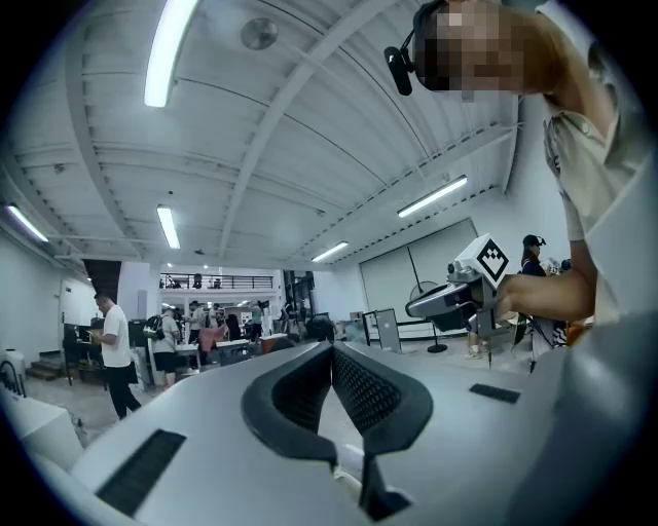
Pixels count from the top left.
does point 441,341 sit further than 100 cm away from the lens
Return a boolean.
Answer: True
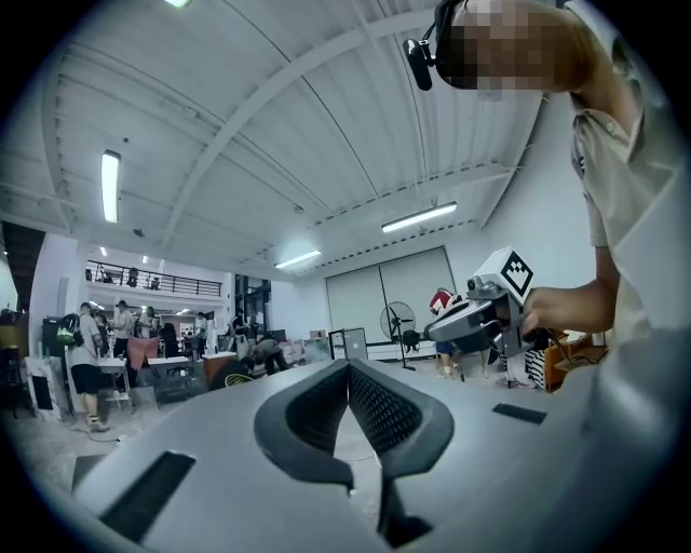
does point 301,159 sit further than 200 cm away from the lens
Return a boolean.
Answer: False
